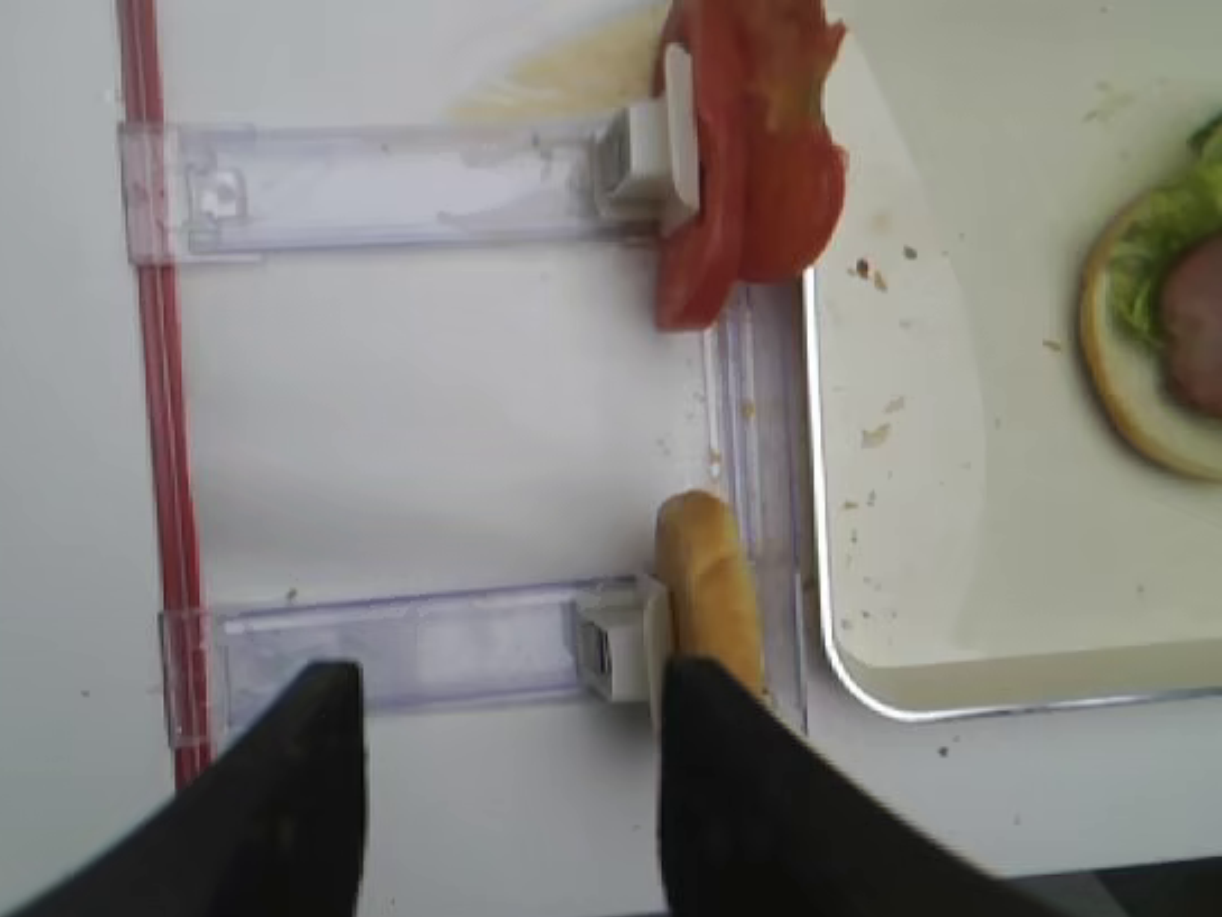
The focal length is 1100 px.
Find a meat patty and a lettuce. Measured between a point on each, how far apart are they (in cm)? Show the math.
Meat patty: pixel (1185, 301), depth ≈ 31.7 cm
Lettuce: pixel (1180, 214), depth ≈ 31.6 cm
Gap across the image ≈ 2.5 cm
Depth gap = 31.7 - 31.6 = 0.1 cm
Total distance = √(gap across the image² + depth gap²) = √(2.5² + 0.1²) = 2.5 cm
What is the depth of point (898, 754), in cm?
34.5
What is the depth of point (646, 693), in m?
0.290
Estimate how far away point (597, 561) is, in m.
0.332
